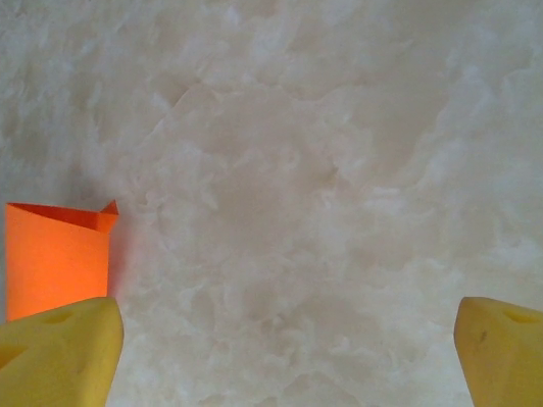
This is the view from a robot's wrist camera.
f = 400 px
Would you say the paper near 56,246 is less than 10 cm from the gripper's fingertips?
no
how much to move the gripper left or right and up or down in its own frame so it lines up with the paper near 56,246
left 16.4 cm; down 10.3 cm
